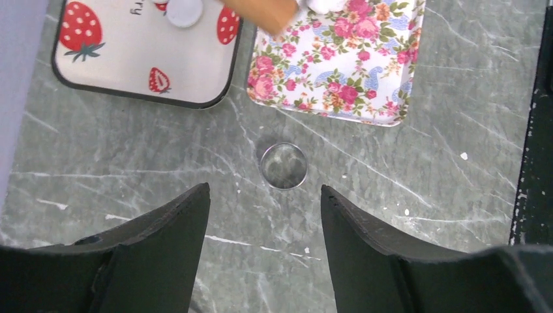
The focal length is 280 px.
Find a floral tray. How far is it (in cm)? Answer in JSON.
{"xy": [330, 70], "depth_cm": 38.8}
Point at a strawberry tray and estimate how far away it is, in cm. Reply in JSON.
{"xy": [125, 55], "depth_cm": 40.7}
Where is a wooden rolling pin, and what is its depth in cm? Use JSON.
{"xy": [271, 13], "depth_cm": 18.4}
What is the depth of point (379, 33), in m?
0.386
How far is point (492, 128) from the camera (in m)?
0.372
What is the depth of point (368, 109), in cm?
38.1
